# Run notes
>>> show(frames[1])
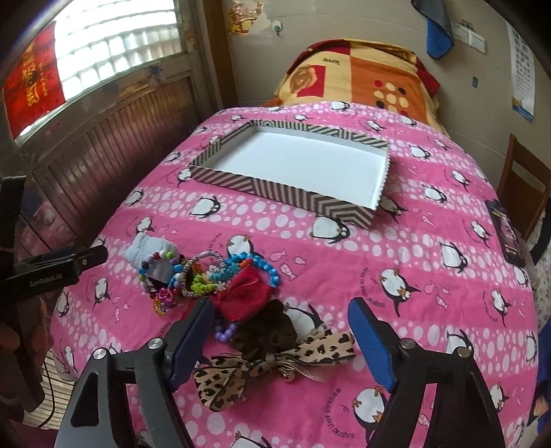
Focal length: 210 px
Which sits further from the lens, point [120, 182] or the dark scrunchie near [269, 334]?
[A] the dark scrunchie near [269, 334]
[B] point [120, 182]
B
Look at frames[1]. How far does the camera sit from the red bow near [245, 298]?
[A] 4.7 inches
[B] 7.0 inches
B
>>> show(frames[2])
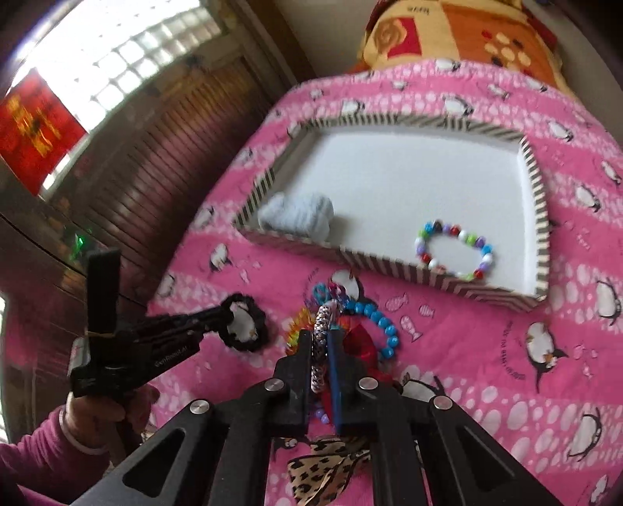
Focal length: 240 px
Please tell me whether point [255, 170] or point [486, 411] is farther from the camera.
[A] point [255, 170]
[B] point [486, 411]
A
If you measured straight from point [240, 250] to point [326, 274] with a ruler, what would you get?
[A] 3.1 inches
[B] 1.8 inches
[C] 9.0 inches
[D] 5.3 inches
D
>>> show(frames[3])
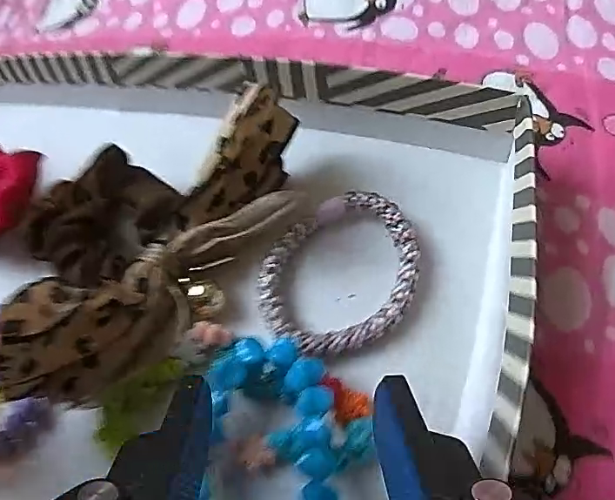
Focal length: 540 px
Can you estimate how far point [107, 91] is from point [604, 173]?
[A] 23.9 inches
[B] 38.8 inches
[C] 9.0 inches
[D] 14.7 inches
C
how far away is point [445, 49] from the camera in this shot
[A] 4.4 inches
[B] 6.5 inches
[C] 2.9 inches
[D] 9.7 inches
D
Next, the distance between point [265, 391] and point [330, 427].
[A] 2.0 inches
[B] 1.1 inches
B
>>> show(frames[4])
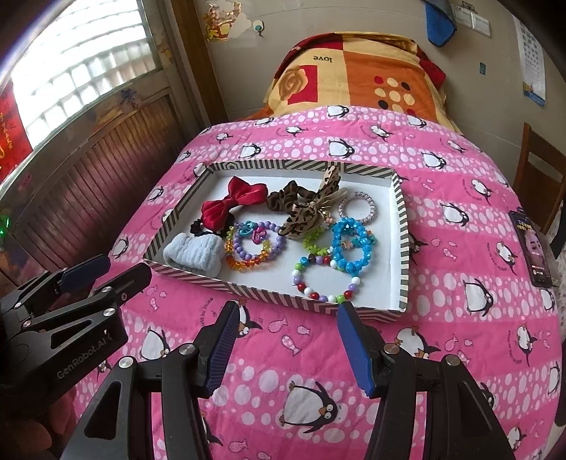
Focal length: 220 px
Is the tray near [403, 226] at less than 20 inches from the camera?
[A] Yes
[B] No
A
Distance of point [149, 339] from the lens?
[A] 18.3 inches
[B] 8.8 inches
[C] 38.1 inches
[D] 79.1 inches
B
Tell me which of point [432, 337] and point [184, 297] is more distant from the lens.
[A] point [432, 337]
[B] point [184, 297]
B
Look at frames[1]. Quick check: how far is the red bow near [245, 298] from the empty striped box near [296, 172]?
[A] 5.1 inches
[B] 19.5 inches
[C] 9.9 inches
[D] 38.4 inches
C
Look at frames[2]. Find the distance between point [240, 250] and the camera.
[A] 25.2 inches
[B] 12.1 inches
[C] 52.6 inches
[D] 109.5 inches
B
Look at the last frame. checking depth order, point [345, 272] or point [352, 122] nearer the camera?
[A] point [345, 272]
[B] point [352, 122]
A
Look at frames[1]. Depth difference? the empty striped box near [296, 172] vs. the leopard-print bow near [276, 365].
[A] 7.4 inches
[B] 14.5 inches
A
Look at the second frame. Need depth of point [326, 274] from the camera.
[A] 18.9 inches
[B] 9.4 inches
B
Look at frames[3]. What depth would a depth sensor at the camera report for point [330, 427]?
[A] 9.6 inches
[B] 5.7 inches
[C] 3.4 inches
B
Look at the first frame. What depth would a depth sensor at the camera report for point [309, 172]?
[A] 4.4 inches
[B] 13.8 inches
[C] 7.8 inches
B
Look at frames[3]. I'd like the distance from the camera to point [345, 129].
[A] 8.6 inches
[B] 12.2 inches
A
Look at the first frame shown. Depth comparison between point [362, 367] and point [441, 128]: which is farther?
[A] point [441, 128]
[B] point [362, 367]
A
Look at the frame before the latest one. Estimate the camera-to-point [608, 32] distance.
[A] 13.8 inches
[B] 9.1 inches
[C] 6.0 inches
B
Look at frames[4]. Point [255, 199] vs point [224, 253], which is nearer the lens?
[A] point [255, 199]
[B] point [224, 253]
B
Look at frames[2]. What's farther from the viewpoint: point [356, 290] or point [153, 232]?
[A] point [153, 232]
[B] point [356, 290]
A
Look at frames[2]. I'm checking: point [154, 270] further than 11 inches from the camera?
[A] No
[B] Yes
B
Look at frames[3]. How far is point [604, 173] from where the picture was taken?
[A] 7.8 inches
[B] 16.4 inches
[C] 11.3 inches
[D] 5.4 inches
A
